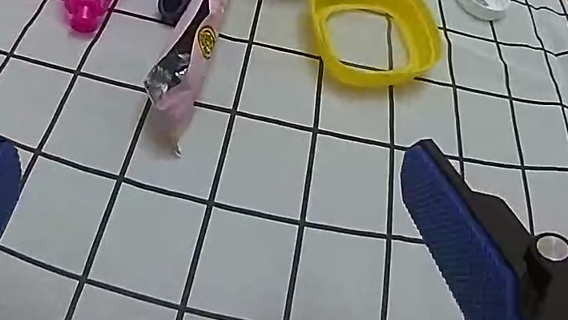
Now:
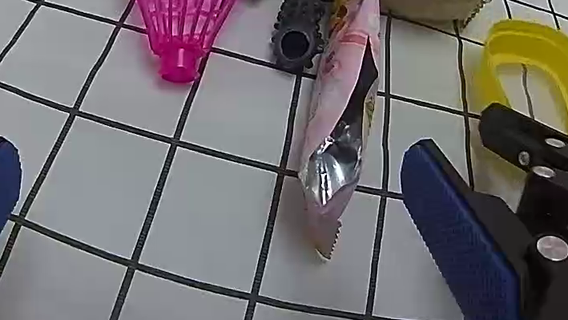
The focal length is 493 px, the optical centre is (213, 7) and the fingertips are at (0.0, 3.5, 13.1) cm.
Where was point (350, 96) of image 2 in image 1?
[188, 29]
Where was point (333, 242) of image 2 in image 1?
[177, 141]
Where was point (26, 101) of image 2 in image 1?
out of view
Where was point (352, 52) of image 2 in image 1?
[194, 1]
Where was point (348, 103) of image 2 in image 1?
[186, 34]
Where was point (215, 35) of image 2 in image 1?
out of view
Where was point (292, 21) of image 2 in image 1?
out of view
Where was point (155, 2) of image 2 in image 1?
out of view
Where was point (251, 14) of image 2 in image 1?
out of view
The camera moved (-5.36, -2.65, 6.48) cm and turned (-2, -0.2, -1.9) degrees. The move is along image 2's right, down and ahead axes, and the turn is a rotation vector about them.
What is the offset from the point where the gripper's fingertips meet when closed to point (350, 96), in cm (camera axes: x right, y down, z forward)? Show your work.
In image 1: (188, 29)
Lens distortion: small
With the camera's turn undone = (188, 29) rotated by (2, 0.2, 1.9) degrees = (189, 11)
Disparity in x = 189 − 350 = -161 px
Pixels from centre = 189 − 213 = -24 px
Depth = (focal length × move right − pixels from centre × move ahead) / disparity = (493 × (-5.36) − (-24) × 6.48) / (-161) = (-2642.48 − (-155.52)) / (-161) = -2486.96 / (-161) = 15.4 cm
Right of the camera ≈ 4.5 cm
Down from the camera ≈ 2.9 cm
Offset = (right, down, depth) − fingertips = (4.5, 2.9, 15.4) − (0.0, 3.5, 13.1) = (4.5, -0.6, 2.3) cm
Between the fingers? no
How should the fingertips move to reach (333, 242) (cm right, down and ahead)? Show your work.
In image 1: (177, 141)
Lens distortion: too large to triangulate
Depth by eye ≈ 14.1 cm
Right of the camera ≈ 3.8 cm
Down from the camera ≈ 7.5 cm
Offset = (right, down, depth) − fingertips = (3.8, 7.5, 14.1) − (0.0, 3.5, 13.1) = (3.8, 4.0, 1.0) cm
Between the fingers? no
